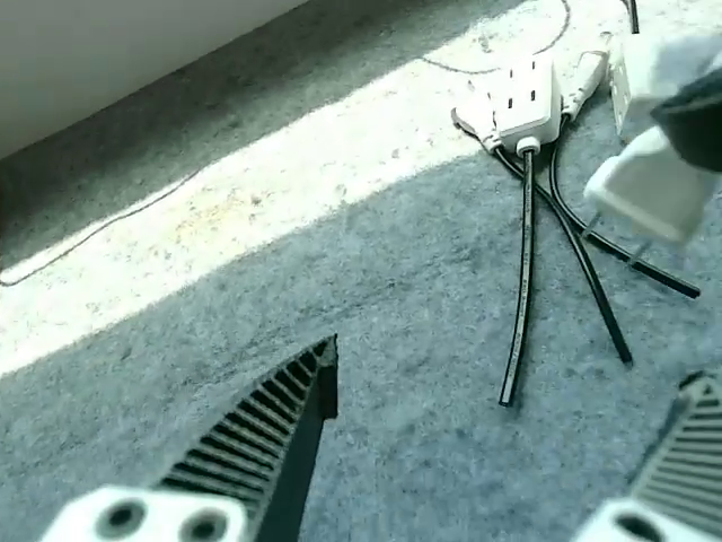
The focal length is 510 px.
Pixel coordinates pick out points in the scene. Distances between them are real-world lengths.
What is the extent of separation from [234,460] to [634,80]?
0.245 m

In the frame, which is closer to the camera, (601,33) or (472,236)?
(472,236)

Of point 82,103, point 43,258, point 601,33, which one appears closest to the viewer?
point 601,33

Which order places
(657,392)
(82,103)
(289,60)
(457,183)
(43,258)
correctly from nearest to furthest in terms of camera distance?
(657,392) → (457,183) → (43,258) → (289,60) → (82,103)

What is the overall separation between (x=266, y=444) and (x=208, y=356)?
17.6 cm

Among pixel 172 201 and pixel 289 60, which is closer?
pixel 172 201

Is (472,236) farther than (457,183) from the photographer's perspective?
No

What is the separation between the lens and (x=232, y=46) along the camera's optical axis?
1.375ft

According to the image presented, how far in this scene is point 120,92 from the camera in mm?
422

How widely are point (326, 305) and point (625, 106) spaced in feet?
0.564

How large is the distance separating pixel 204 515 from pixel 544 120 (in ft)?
0.778

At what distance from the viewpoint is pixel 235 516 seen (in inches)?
2.87

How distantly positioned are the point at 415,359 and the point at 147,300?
16.2 centimetres

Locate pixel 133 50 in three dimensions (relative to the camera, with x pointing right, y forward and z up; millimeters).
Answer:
(-179, 405, 175)

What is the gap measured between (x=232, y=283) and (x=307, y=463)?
0.188 metres

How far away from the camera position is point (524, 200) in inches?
9.76

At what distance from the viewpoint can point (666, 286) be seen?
0.692 feet

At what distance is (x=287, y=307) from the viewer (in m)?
0.260

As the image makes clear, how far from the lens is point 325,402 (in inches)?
4.51

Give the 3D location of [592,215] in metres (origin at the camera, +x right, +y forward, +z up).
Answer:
(0.108, 0.239, 0.026)

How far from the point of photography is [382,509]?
0.196m

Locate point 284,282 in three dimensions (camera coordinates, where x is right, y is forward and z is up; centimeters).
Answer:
(-4.0, 26.9, -0.6)

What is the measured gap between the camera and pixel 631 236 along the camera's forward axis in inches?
8.97
